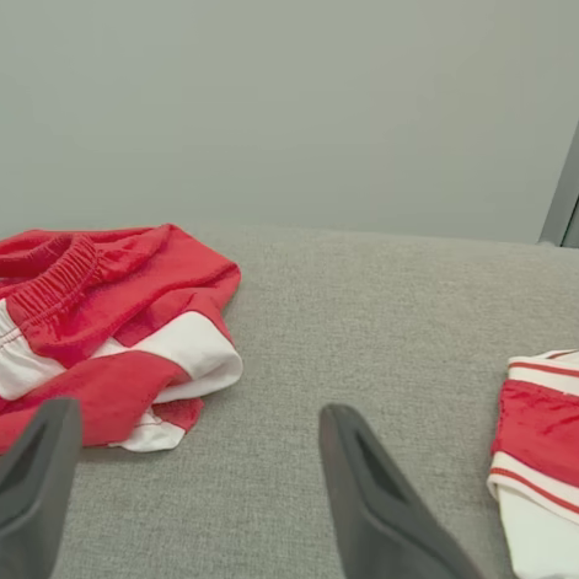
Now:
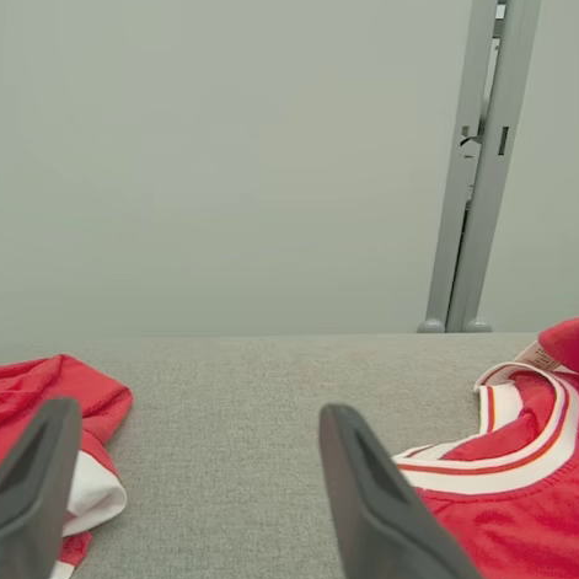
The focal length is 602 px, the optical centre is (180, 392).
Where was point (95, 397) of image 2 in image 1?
[204, 270]
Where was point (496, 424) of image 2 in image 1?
out of view
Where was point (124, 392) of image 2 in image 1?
[233, 269]
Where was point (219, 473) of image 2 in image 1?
[335, 359]
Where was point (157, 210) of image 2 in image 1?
[263, 94]
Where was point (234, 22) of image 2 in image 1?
out of view
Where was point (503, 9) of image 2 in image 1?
out of view
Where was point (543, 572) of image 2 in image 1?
out of view
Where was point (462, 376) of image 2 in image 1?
out of view
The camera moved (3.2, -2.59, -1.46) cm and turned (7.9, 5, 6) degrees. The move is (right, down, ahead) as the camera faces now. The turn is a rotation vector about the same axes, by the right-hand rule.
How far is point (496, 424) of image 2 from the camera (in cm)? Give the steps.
In image 1: out of view, so can't triangulate
Depth by eye ≈ 35.8 cm
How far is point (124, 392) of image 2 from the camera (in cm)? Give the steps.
In image 1: (233, 269)
Lens distortion: small
With the camera's turn undone = (233, 269) rotated by (-7.9, -5, -6) degrees = (171, 352)
Parallax in x = 171 − 124 = 47 px
Pixels from centre = 171 − 180 = -9 px
Depth = (focal length × move right − pixels from centre × move ahead) / parallax = (602 × 3.2 − (-9) × (-1.46)) / 47 = (1926.4 − 13.14) / 47 = 1913.26 / 47 = 40.7 cm
